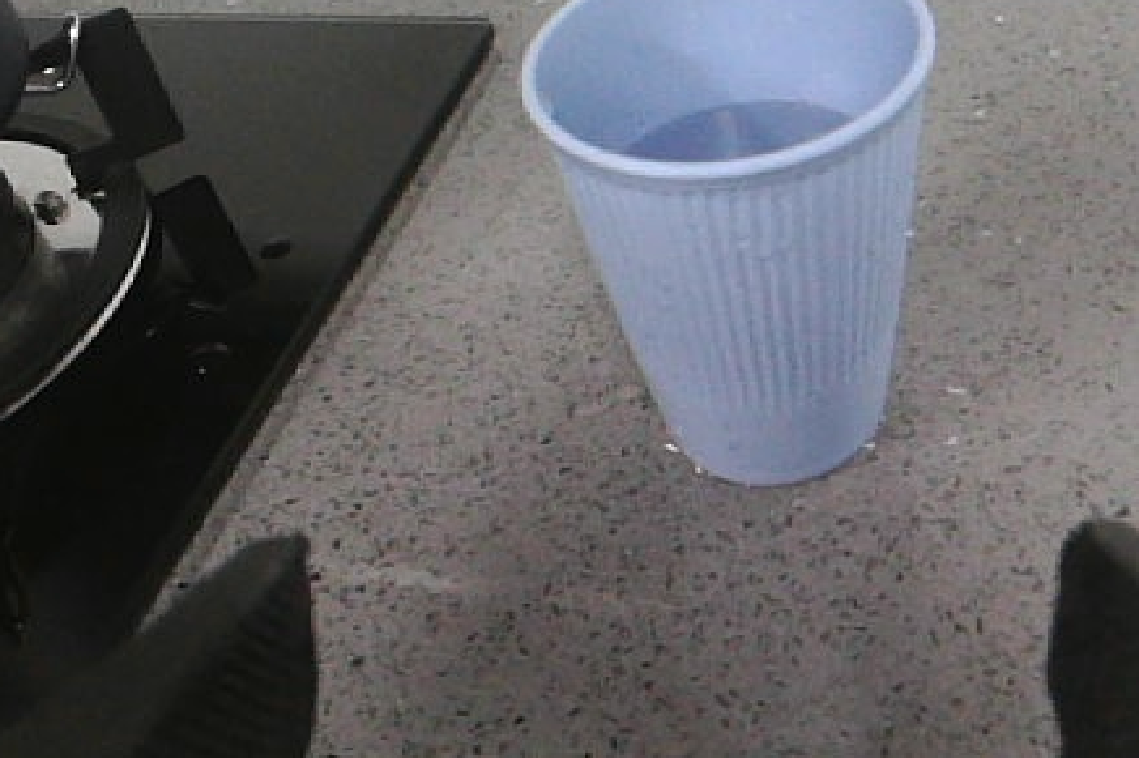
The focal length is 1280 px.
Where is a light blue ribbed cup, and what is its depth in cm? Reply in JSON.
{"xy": [724, 92], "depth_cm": 28.1}
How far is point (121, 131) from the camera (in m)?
0.41
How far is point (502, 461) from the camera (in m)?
0.32
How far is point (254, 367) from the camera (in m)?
0.35
